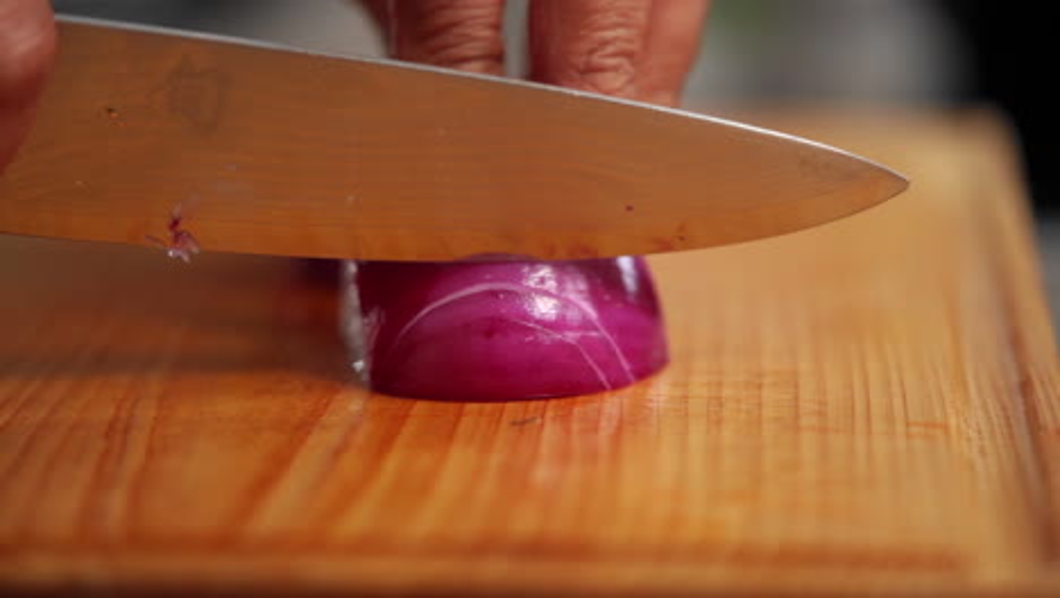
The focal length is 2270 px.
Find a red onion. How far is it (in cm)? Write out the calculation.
Position in the image: (506, 327)
Endpoints: (354, 329), (662, 327)
Size in the image = √((662 − 354)² + (329 − 327)²) = 308 px
Real size ≈ 6.3 cm
Distance from the camera = focal length × real size ÷ size in the image = 2270 × 6.3 ÷ 308 = 46.4 cm
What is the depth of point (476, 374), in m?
0.46
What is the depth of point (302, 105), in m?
0.45
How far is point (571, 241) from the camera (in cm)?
45.8
